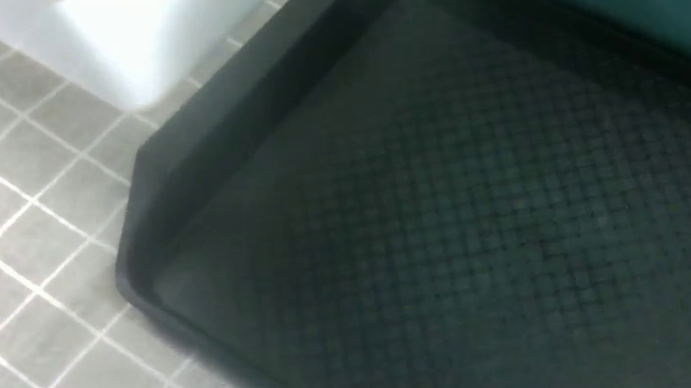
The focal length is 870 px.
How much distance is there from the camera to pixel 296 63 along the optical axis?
0.531 meters

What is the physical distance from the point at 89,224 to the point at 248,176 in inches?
3.60

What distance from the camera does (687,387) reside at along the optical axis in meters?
0.407

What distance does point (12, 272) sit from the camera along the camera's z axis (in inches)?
19.88

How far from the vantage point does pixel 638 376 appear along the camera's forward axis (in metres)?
0.415

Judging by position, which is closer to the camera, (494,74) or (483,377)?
(483,377)

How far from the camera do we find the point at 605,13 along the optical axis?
0.527 metres

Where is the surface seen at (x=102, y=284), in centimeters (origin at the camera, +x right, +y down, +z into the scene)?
(-12.9, 5.0, 49.2)

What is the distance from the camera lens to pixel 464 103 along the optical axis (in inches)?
20.65

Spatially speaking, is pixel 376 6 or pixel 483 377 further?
pixel 376 6

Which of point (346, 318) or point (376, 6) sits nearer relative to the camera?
point (346, 318)

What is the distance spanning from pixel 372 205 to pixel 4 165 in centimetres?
21.9

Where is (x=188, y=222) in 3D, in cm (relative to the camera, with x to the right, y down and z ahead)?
(-8.6, 1.6, 50.4)

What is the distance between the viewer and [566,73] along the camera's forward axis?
0.526 metres

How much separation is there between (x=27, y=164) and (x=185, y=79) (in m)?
0.103

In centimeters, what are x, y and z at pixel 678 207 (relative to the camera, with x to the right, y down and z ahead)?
(18.2, 0.7, 46.5)

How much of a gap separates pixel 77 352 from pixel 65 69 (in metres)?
0.180

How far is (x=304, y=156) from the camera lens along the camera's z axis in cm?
51.8

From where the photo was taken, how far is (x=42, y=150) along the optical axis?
0.550m

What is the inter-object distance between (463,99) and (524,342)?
0.529 ft

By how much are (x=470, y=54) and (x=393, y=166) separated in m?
0.094
